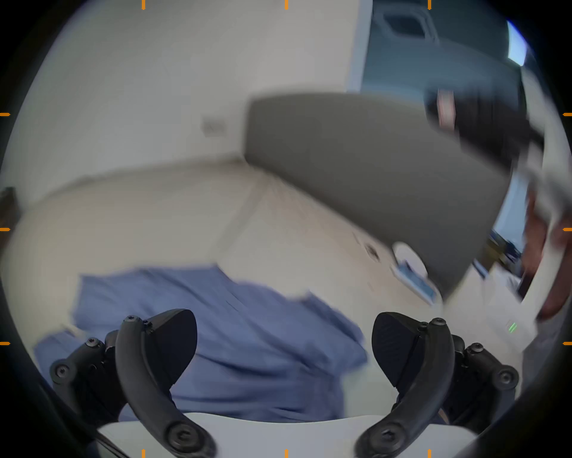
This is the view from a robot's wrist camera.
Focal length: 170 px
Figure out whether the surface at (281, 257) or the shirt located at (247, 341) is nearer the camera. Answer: shirt located at (247, 341)
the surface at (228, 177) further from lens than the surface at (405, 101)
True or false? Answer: true
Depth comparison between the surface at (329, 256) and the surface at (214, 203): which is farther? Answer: surface at (214, 203)
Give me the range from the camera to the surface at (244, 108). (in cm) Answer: 107.8
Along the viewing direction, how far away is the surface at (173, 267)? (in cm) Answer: 32.3
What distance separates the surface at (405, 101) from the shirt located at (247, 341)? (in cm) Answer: 74.9
